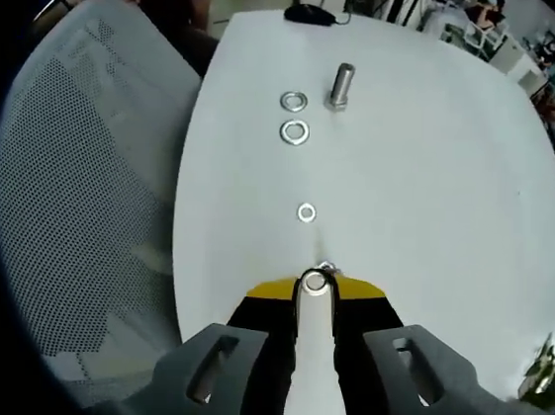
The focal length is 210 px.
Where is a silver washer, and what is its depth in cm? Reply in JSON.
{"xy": [290, 96], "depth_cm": 26.7}
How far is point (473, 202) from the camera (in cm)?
24.4
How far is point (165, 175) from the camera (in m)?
0.222
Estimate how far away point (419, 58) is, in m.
0.352
